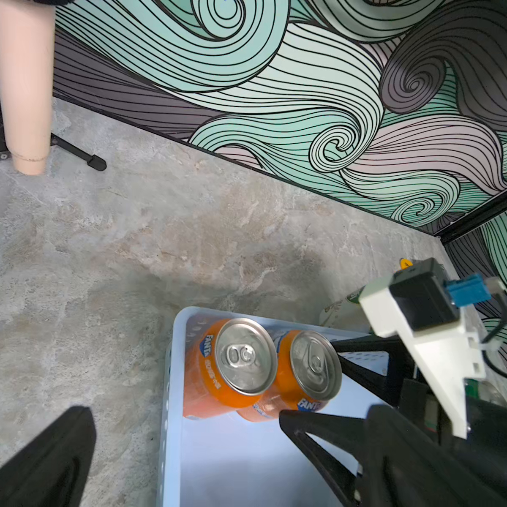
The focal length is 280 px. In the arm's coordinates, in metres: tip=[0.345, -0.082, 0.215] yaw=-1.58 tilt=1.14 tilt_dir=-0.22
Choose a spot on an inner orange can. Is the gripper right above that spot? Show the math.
Inner orange can: pixel (312, 369)
Spot straight below the gripper: (128, 455)
Offset right in the picture ≈ 0.120 m
Offset up in the picture ≈ 0.054 m
Picture right, in the arm's axes = (cos(yaw), sin(yaw)) = (cos(-1.58), sin(-1.58)) = (-0.009, -1.000)
Picture up, in the arm's axes = (-sin(yaw), cos(yaw)) = (1.000, -0.009)
Move = offset right × picture right + offset up × picture up = 0.120 × (-0.009, -1.000) + 0.054 × (1.000, -0.009) = (0.053, -0.120) m
Target = tip + move = (0.345, -0.082) + (0.053, -0.120) = (0.398, -0.202) m
Length of the move = √(0.053² + (-0.120)²) = 0.131 m
Lined up (within 0.02 m)? 0.131 ≥ 0.02, so no
